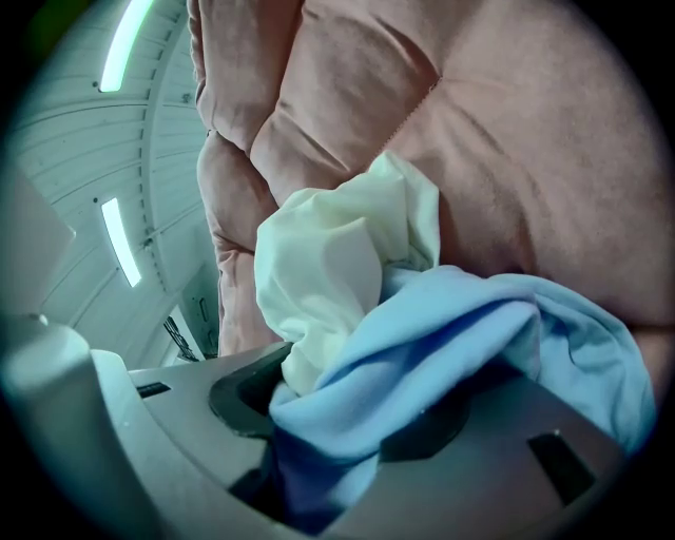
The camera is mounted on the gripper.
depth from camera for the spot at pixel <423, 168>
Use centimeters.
8.8 cm

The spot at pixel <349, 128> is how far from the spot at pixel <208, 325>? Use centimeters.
591.2 cm

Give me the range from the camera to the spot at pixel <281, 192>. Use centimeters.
17.9 cm

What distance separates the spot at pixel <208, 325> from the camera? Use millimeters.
4012 mm

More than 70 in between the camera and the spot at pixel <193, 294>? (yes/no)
yes

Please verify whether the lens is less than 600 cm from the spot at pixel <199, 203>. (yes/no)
yes

